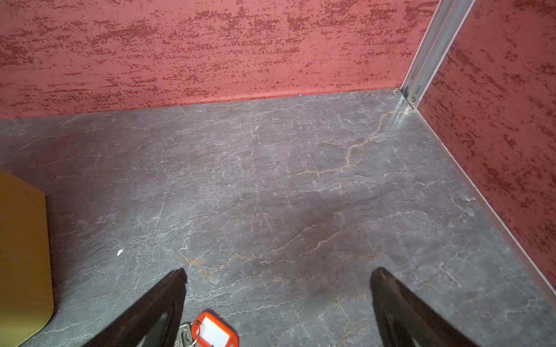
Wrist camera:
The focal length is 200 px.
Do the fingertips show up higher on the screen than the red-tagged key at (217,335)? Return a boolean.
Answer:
true
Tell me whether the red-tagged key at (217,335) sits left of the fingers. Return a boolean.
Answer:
true
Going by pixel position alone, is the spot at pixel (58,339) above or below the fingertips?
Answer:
below
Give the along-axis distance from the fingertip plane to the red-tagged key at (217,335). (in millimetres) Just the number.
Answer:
36
